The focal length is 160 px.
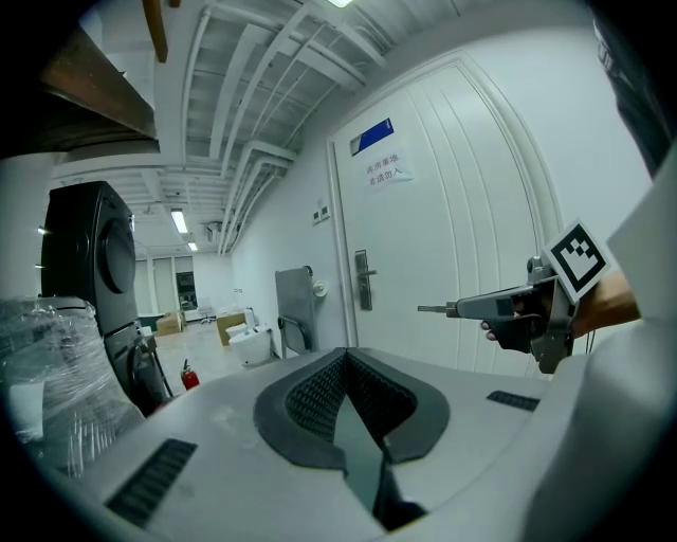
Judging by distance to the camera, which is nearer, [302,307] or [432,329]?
[432,329]

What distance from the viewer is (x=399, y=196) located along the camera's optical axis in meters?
0.69

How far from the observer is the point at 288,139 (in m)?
1.27

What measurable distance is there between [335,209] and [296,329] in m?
0.92

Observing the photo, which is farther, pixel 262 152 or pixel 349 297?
pixel 262 152

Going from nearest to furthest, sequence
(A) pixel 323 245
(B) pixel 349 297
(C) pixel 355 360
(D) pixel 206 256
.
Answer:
(C) pixel 355 360 → (B) pixel 349 297 → (A) pixel 323 245 → (D) pixel 206 256

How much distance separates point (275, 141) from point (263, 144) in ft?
1.20

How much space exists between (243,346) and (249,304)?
4.917 ft

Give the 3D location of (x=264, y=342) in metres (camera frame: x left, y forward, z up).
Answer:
(1.220, 2.280, -1.142)

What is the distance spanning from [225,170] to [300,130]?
903mm

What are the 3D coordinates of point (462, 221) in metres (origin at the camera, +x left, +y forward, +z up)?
(-0.471, 0.521, 0.191)

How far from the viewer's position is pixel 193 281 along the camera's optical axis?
415.5 cm

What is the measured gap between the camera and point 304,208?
134.1 cm

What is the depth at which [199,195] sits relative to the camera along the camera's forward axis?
197.2 cm

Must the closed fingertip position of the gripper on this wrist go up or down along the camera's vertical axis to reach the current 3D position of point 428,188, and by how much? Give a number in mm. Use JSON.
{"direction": "up", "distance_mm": 406}

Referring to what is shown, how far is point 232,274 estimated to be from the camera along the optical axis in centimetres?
466.3

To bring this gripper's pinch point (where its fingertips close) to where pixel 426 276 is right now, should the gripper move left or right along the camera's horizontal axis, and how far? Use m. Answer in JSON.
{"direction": "right", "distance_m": 0.361}

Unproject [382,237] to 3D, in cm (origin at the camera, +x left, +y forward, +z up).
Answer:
(-20.5, 78.0, 16.7)

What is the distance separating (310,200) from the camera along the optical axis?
1260 mm

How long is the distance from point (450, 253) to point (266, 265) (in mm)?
2210

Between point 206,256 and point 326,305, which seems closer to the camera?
point 326,305

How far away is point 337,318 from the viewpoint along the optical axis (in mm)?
1122

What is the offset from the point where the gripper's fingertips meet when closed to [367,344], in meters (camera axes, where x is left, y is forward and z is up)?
(-0.148, 0.796, -0.391)

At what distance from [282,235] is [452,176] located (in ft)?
5.27

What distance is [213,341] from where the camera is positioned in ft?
10.03

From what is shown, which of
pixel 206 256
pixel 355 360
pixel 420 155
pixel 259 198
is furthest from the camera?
pixel 206 256

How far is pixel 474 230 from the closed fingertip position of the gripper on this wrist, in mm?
662
